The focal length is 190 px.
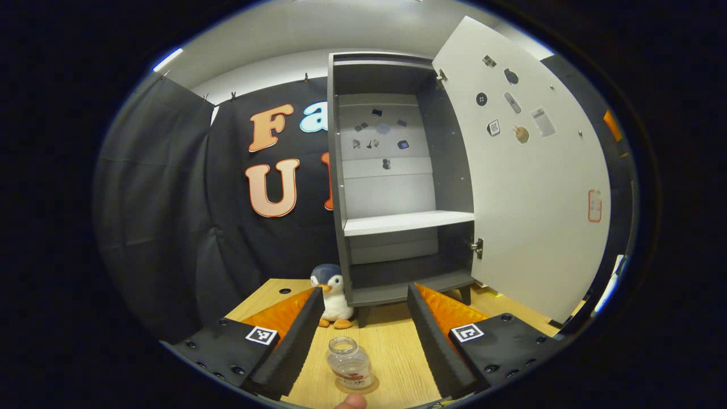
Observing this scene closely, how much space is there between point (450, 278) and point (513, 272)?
211 millimetres

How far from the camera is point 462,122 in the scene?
410 mm

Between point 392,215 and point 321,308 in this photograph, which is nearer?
point 321,308

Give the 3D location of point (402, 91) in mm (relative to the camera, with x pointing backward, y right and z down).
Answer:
(-665, 164, -601)

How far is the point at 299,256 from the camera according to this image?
2.848ft

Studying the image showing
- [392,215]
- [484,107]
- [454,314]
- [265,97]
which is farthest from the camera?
[265,97]

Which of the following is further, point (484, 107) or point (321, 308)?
point (484, 107)

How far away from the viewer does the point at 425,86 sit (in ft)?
1.885

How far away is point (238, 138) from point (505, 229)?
4.261 feet

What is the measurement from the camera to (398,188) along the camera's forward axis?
27.57 inches

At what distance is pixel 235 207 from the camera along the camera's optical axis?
86.4 cm

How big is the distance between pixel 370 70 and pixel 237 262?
48.77 inches

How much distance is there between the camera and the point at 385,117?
27.60 inches

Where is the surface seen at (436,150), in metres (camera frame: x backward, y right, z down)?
(-0.637, 0.265, -0.246)

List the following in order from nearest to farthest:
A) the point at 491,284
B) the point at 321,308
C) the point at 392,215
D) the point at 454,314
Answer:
the point at 454,314 < the point at 321,308 < the point at 491,284 < the point at 392,215

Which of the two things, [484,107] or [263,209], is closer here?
[484,107]

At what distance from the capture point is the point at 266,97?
0.842 metres

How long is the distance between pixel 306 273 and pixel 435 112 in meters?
1.030

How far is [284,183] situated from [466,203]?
2.645 feet

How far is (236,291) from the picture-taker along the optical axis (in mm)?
740

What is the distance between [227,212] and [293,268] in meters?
0.530

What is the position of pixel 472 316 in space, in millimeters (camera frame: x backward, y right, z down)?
(-81, 66, 77)

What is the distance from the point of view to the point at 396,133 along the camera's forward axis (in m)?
0.705
